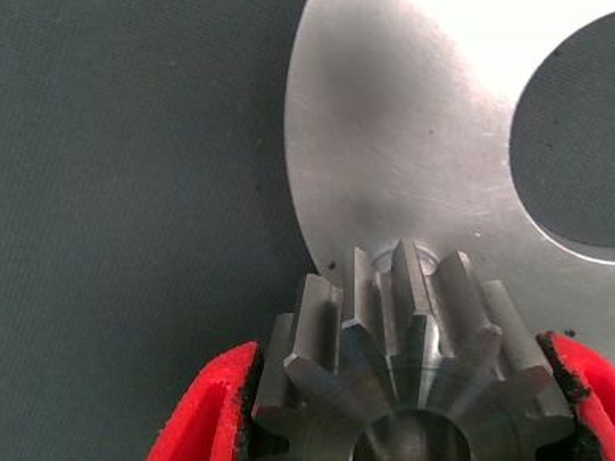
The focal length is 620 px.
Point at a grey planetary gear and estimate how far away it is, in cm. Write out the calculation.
Location: (412, 445)
Endpoints: (253, 410), (569, 410)
Span in pixels = 569 - 253 = 316 px
Actual span ≈ 4.0 cm
Depth = focal length · actual span / span in pixels = 620 · 4.0 / 316 = 7.8 cm
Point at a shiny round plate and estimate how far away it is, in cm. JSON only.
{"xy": [406, 121], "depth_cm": 11.1}
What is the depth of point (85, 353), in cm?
13.7
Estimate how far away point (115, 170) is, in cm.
12.3
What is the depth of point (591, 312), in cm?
12.3
